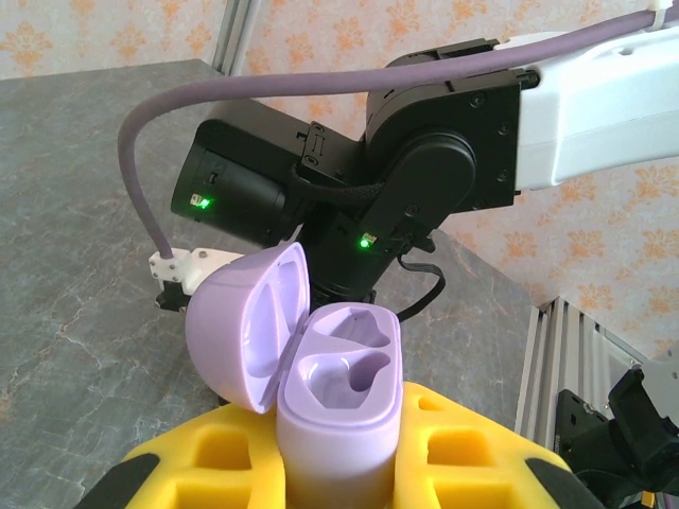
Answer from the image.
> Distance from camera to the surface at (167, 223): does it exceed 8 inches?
Yes
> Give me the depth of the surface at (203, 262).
11.2 inches
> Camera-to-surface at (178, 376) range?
13.0 inches
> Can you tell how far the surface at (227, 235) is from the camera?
18.2 inches
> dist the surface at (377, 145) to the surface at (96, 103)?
19.6 inches
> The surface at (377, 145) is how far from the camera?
7.0 inches
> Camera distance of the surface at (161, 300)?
11.0 inches
